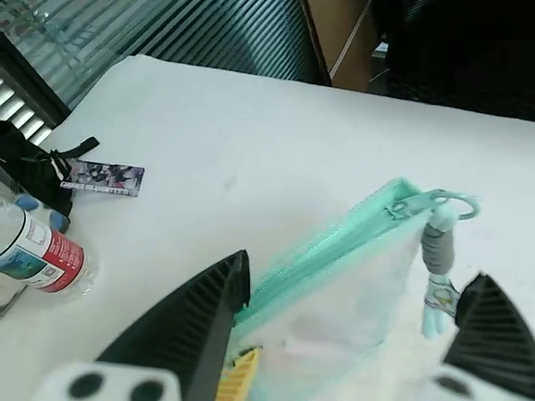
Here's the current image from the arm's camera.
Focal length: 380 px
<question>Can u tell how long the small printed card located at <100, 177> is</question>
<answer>108 millimetres</answer>
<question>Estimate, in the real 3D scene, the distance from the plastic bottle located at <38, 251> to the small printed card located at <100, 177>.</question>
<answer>181 millimetres</answer>
